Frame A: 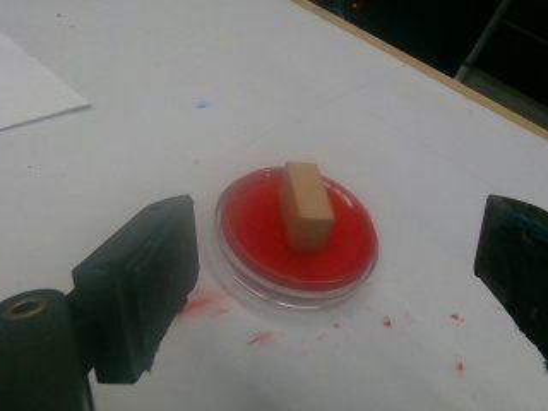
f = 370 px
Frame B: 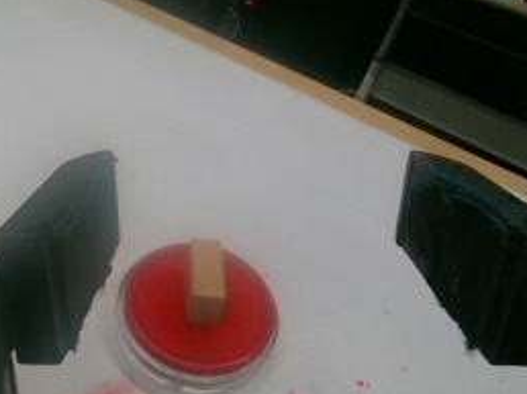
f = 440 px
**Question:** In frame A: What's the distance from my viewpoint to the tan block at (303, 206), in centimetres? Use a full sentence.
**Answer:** The distance from the camera to the tan block at (303, 206) is 15.2 centimeters.

